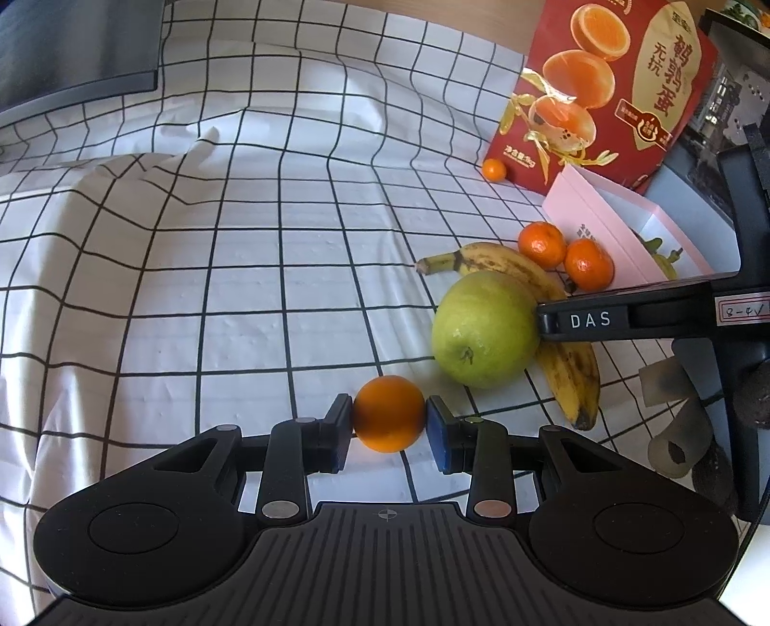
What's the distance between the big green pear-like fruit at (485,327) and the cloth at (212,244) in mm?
181
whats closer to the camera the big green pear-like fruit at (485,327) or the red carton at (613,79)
big green pear-like fruit
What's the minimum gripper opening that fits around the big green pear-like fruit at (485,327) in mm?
51
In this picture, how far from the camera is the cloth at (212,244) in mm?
220
